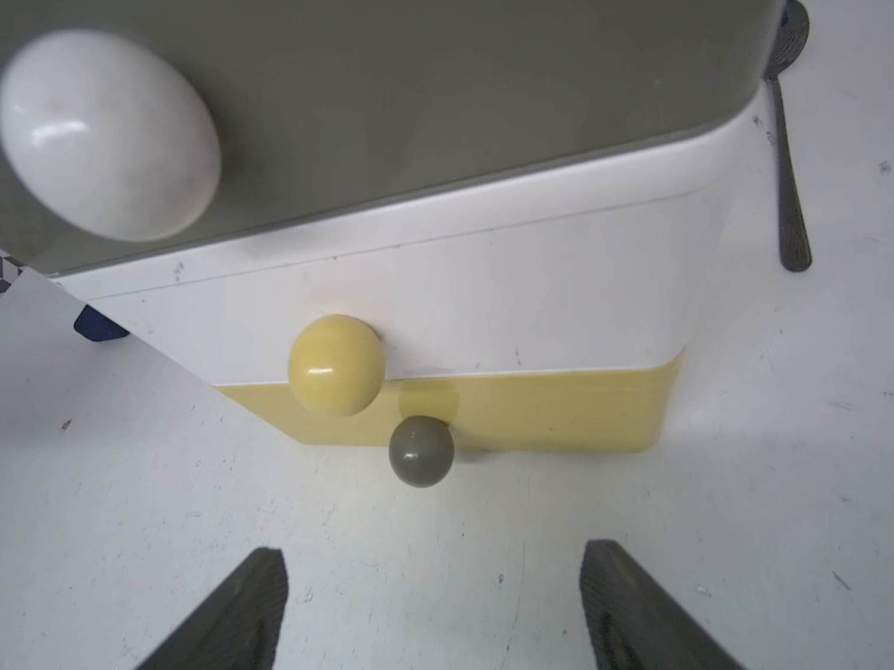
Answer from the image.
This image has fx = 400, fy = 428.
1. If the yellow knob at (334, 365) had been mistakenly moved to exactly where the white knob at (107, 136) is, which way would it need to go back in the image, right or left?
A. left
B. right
B
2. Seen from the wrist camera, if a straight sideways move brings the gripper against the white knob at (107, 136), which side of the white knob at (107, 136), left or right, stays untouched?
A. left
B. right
A
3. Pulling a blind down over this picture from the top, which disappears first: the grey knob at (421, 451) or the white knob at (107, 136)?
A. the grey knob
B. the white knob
B
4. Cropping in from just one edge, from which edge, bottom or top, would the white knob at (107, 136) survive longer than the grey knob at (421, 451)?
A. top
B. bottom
B
